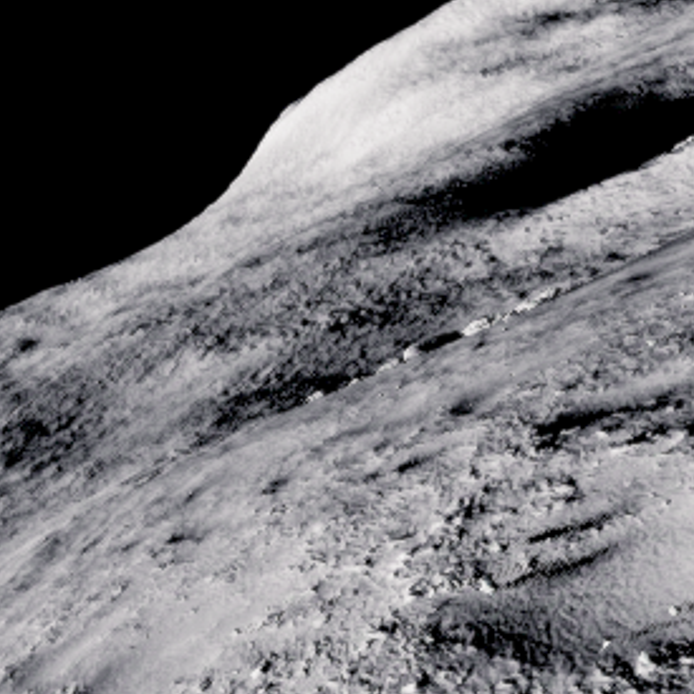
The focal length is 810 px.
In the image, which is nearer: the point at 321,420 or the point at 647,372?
the point at 647,372

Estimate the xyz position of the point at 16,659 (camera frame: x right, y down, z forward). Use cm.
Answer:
(-260, 247, 583)

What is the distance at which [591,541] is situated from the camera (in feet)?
9.23

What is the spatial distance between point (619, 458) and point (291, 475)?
4532mm

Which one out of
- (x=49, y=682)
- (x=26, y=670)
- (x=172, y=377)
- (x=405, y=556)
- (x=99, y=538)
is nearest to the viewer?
(x=405, y=556)

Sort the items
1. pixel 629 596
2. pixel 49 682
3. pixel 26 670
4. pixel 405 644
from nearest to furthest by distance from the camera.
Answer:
pixel 629 596, pixel 405 644, pixel 49 682, pixel 26 670

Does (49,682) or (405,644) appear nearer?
(405,644)

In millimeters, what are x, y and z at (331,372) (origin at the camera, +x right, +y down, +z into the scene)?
(-968, 1509, 40886)

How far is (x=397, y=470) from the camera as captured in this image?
5.63 meters

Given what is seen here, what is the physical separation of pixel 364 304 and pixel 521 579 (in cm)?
5682

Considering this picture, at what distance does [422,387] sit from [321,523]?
408 centimetres

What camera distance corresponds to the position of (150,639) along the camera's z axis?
4.50 metres

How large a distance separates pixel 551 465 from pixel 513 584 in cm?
123

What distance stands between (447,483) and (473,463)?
248 mm

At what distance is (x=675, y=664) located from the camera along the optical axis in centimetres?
189

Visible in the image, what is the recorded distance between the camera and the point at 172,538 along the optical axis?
7.43 meters

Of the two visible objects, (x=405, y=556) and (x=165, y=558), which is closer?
(x=405, y=556)

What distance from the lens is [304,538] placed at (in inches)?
198

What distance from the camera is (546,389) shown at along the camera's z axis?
5.72 m

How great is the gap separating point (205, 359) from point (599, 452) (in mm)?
63972

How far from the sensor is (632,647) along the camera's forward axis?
80.5 inches

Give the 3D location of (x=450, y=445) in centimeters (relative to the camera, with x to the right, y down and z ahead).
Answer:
(67, 70, 555)

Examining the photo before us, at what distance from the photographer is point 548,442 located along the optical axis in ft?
14.2
